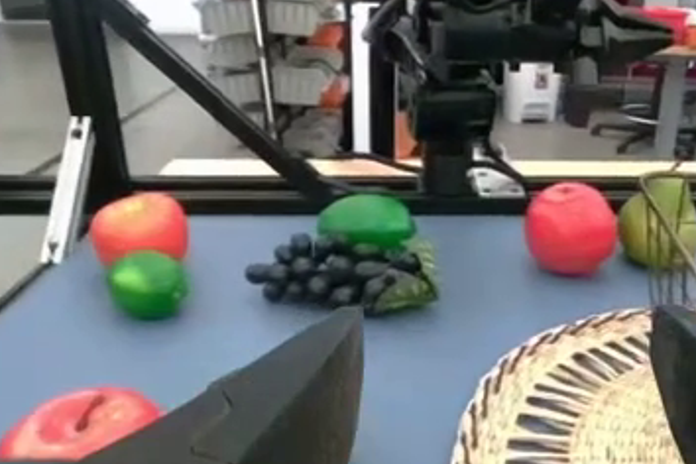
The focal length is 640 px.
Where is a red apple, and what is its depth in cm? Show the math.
Location: (571, 219)
Edges: (571, 183), (571, 276)
Apparent size = 276 − 183 = 93 px
True size ≈ 7.8 cm
Distance from the camera = focal length × true size ÷ apparent size = 640 × 7.8 ÷ 93 = 53.7 cm
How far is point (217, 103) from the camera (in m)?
0.620
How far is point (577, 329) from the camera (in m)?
0.470
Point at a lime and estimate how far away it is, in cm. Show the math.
Location: (148, 280)
Edges: (109, 285), (187, 285)
Apparent size = 187 − 109 = 78 px
True size ≈ 5.5 cm
Distance from the camera = focal length × true size ÷ apparent size = 640 × 5.5 ÷ 78 = 45.1 cm
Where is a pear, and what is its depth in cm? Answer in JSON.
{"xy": [645, 229], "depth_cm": 55.1}
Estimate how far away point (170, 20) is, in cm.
462.1
